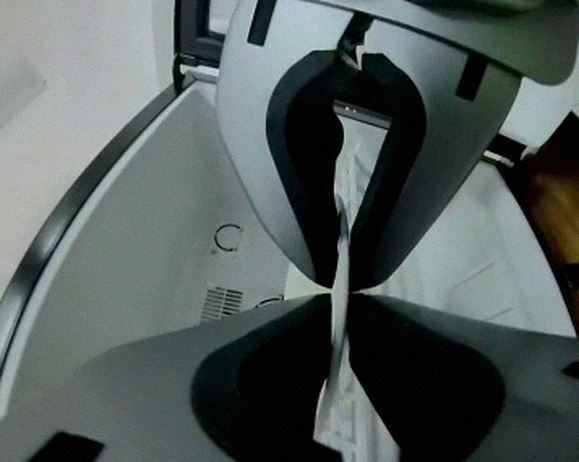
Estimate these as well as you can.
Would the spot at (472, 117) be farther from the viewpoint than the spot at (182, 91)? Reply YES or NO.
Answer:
NO
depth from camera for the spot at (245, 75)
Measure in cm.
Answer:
around 9.2cm
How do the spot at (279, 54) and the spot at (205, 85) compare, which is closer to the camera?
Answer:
the spot at (279, 54)
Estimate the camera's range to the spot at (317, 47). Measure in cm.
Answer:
around 7.6cm
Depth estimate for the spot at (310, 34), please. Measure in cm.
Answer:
around 7.4cm
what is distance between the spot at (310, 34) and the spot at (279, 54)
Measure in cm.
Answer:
around 1.5cm
